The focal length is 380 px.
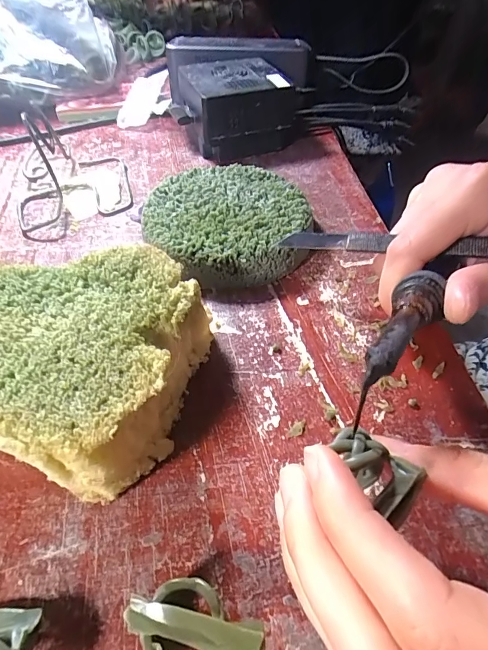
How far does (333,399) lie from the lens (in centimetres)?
17.1

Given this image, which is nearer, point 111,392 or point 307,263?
point 111,392

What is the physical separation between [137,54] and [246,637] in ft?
1.799

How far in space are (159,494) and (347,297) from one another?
0.461 feet

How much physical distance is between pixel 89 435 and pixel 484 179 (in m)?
0.177

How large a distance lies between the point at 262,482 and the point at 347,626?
0.223 feet

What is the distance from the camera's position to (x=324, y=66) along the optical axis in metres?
0.365

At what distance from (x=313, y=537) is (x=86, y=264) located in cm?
13.8

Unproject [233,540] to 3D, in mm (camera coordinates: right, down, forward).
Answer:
(-4, 78, 135)

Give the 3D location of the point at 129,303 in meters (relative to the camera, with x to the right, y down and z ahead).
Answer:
(-0.047, -0.009, 0.153)

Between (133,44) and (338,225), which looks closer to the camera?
(338,225)

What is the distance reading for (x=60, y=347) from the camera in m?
0.137

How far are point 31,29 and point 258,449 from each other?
396 mm

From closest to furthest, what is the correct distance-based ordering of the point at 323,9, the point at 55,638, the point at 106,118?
1. the point at 55,638
2. the point at 106,118
3. the point at 323,9

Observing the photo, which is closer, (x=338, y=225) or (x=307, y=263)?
(x=307, y=263)

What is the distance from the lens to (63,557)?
0.431ft

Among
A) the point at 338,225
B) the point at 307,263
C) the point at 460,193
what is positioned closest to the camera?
the point at 460,193

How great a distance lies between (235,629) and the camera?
0.327 feet

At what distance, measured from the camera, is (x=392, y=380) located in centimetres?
17.7

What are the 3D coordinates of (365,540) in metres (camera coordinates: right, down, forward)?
(0.027, 0.047, 0.083)

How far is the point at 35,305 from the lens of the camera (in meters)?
0.151

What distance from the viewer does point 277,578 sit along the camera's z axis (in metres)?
0.128

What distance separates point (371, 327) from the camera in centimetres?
19.8
